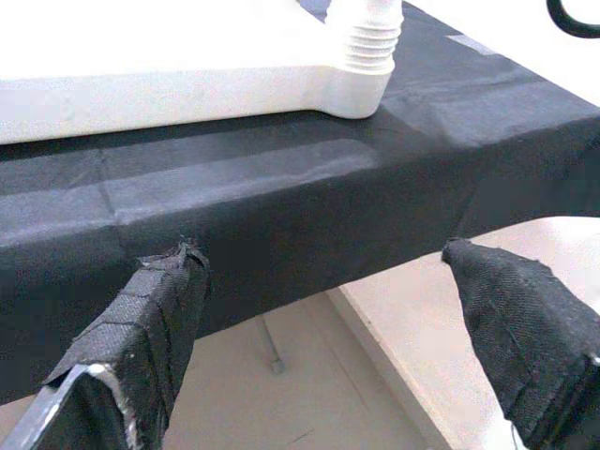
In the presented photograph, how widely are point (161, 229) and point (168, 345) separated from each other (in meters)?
0.11

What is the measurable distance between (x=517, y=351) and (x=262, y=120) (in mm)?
210

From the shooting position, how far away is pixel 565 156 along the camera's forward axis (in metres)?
0.32

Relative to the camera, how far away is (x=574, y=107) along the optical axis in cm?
33.3

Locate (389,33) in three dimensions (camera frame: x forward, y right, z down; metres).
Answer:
(0.241, 0.057, -0.122)

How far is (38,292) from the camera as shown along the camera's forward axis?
160mm

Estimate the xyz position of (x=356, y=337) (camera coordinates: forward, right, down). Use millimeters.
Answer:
(901, 134, 274)

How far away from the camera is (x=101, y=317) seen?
2.69 inches

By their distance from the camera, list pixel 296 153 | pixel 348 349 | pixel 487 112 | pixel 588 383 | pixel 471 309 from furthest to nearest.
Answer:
pixel 348 349
pixel 487 112
pixel 296 153
pixel 471 309
pixel 588 383

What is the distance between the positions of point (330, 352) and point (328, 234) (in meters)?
0.70

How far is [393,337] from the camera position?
819 millimetres

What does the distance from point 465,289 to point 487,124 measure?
24.2 cm

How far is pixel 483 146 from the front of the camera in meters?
0.27

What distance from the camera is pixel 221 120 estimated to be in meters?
0.24

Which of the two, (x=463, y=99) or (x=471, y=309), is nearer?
(x=471, y=309)

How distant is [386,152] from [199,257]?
0.581ft

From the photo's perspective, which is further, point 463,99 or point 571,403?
point 463,99

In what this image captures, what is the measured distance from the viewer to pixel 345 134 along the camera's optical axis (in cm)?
25.0

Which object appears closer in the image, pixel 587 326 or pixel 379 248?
pixel 587 326

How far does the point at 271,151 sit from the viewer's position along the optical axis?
0.23 meters

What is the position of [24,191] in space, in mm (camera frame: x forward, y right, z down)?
(175, -128, -14)

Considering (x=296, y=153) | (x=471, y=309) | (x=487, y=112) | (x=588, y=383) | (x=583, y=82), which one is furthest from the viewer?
(x=583, y=82)

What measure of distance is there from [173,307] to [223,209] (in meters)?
0.11
